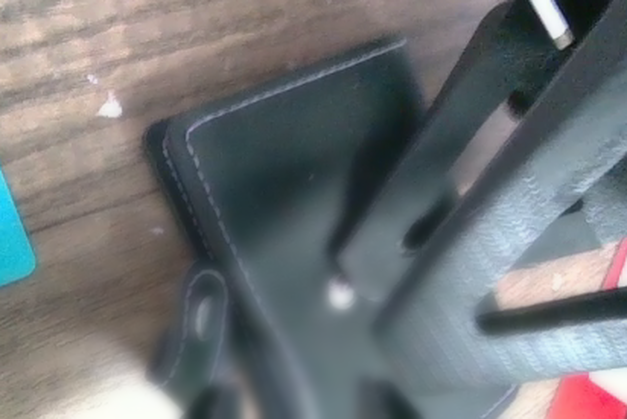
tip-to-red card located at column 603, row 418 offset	Right: 11.0 centimetres, down: 8.9 centimetres, forward: 8.9 centimetres.
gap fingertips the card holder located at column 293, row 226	5.1 centimetres.
